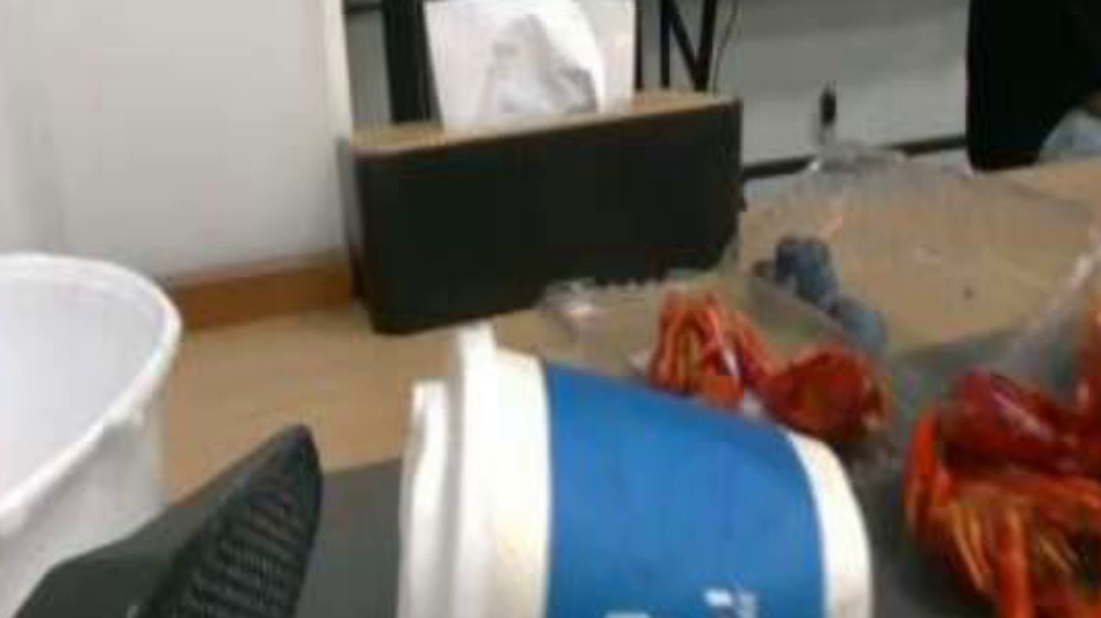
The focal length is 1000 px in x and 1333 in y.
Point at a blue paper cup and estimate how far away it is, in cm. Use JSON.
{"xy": [621, 549], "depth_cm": 25.0}
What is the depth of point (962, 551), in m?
0.32
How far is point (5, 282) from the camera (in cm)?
32.9
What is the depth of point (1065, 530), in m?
0.33
